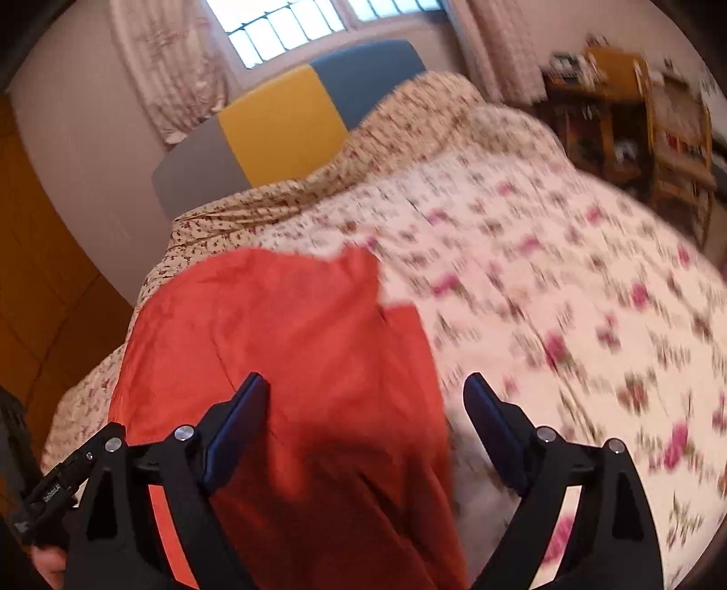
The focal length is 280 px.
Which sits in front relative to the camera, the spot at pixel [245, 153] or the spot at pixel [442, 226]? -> The spot at pixel [442, 226]
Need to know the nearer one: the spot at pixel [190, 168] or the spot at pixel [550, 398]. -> The spot at pixel [550, 398]
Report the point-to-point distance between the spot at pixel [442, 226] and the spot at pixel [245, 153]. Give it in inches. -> ~33.2 inches
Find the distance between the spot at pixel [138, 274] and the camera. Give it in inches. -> ~52.6 inches
